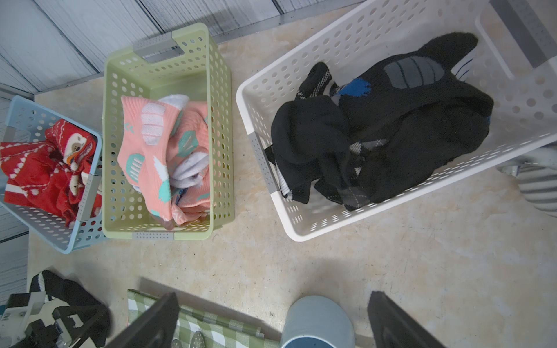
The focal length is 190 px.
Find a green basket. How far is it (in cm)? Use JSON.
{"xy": [175, 63], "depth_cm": 35.8}
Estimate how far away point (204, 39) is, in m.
0.306
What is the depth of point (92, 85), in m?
0.458
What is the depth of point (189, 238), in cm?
27.4
